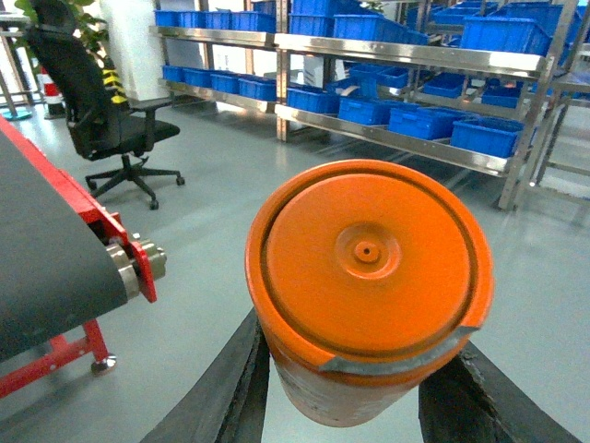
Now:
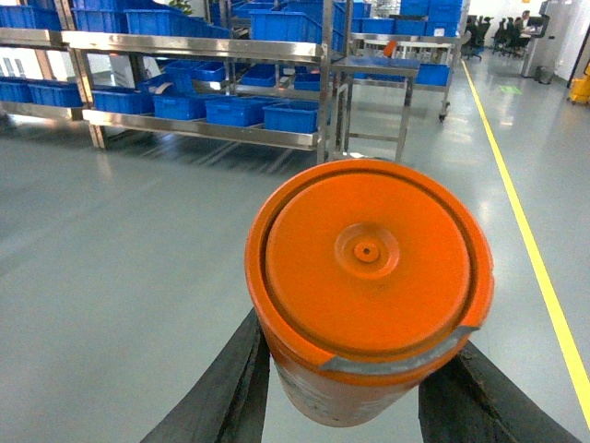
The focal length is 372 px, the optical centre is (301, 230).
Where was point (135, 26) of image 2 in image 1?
[340, 30]
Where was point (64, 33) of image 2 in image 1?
[276, 35]
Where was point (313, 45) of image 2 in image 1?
[537, 58]
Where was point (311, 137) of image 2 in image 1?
[504, 161]
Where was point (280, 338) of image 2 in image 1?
on the gripper
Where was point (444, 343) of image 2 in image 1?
on the gripper
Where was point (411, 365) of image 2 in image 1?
on the gripper
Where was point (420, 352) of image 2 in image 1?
on the gripper
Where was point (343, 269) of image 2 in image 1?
moved
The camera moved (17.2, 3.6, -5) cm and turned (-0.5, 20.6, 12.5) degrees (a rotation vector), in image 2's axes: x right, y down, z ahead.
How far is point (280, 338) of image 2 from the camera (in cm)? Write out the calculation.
Match in image 1: it moves with the camera, so can't triangulate
Depth ~ 6.2 cm
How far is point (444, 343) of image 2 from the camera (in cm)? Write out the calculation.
Match in image 1: it moves with the camera, so can't triangulate
Depth ~ 6.2 cm
